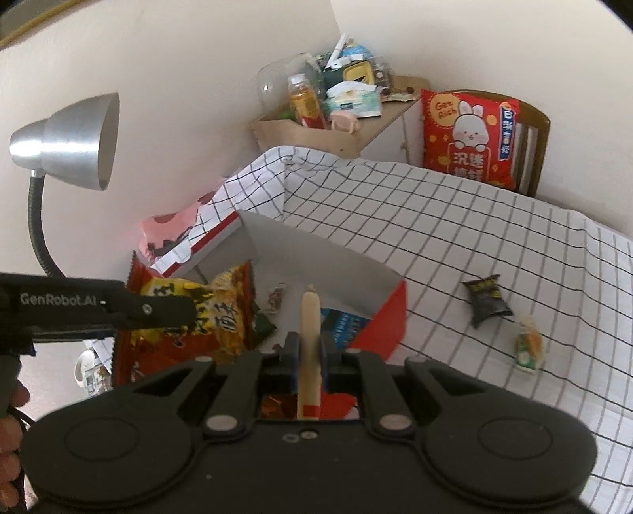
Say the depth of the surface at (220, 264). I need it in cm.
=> 43.3 centimeters
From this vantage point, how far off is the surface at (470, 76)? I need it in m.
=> 0.763 meters
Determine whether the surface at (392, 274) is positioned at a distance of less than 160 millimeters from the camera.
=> nope
